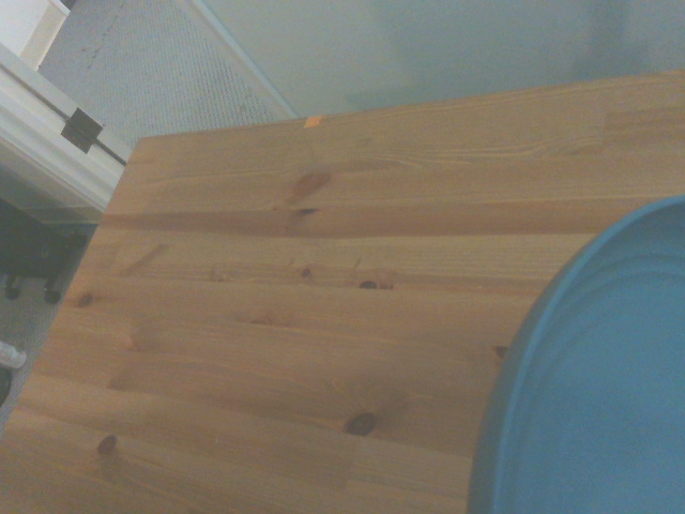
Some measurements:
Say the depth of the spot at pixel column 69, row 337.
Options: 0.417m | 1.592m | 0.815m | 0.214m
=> 0.815m
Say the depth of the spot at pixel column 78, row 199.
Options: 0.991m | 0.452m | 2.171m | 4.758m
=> 2.171m
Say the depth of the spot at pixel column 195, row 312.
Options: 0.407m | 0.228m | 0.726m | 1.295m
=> 0.726m
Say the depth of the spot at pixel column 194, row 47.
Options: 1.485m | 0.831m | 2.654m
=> 2.654m
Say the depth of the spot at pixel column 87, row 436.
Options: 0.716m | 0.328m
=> 0.716m
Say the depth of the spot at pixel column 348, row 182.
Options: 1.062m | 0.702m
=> 0.702m
